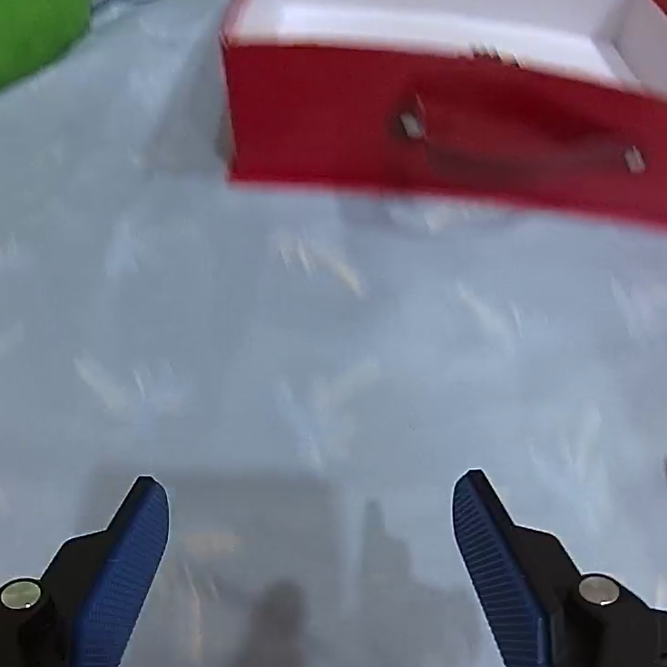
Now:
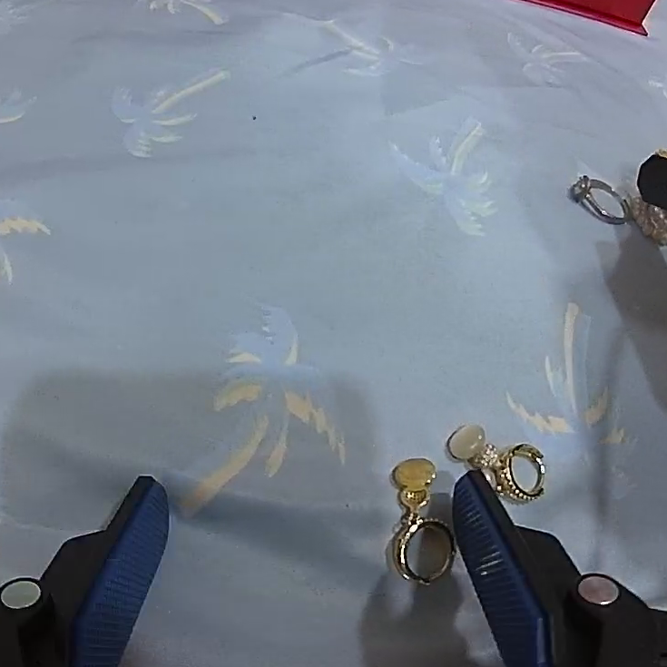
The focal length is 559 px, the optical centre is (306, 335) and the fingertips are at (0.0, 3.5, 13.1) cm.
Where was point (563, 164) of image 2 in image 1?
[661, 444]
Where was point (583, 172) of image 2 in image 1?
out of view
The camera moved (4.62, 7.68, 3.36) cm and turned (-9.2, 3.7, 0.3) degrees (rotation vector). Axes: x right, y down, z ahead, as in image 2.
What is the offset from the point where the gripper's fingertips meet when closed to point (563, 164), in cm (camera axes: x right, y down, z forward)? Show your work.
In image 1: (661, 444)
Lens distortion: too large to triangulate
Depth ≈ 18.9 cm
Right of the camera ≈ 9.7 cm
Down from the camera ≈ -6.5 cm
Offset = (right, down, depth) - fingertips = (9.7, -6.5, 18.9) - (0.0, 3.5, 13.1) = (9.7, -10.0, 5.8) cm
Between the fingers? no
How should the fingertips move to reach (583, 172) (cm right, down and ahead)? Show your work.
In image 1: out of view, so can't triangulate
Depth ≈ 18.9 cm
Right of the camera ≈ 10.6 cm
Down from the camera ≈ -6.2 cm
Offset = (right, down, depth) - fingertips = (10.6, -6.2, 18.9) - (0.0, 3.5, 13.1) = (10.6, -9.7, 5.8) cm
Between the fingers? no
